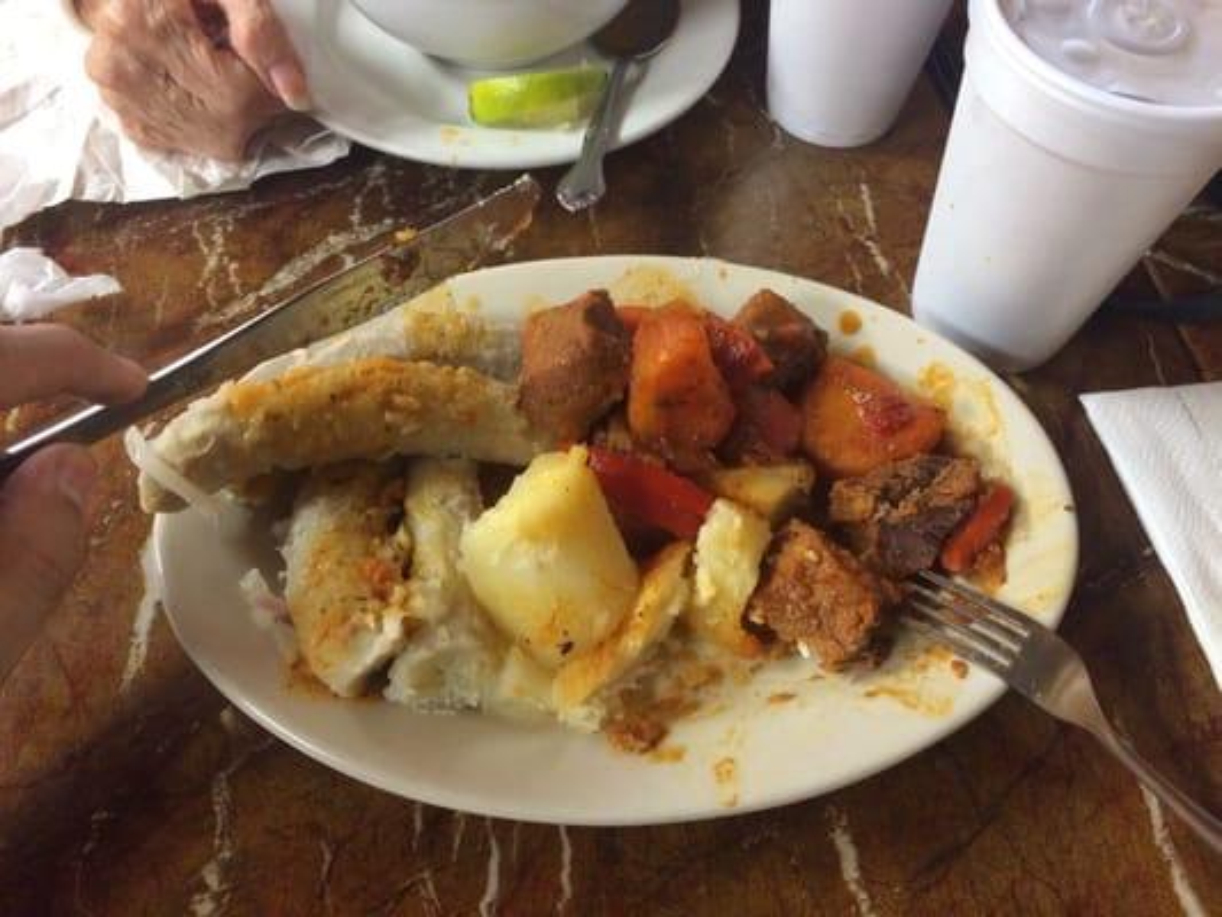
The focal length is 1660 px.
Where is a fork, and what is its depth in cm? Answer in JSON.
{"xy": [1037, 675], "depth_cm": 48.8}
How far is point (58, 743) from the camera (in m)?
0.52
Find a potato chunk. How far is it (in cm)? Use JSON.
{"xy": [551, 560], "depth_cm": 49.9}
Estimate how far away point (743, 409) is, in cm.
55.3
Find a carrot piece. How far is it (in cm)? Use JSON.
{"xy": [677, 386], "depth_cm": 53.6}
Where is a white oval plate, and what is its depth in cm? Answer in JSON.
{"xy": [753, 711], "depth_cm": 49.9}
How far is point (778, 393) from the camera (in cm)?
56.0
